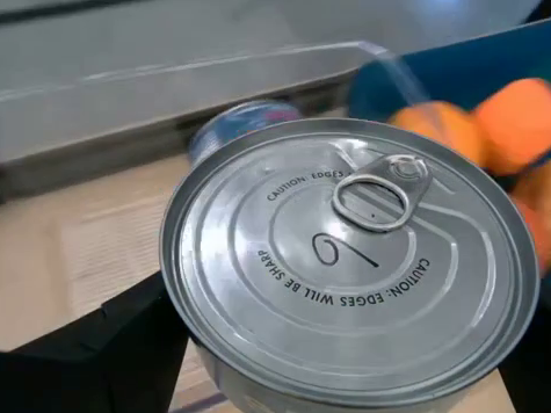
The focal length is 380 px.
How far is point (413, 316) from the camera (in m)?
0.07
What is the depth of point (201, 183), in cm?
9.0
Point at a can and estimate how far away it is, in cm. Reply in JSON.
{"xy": [352, 261], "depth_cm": 7.9}
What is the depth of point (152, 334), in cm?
8.2
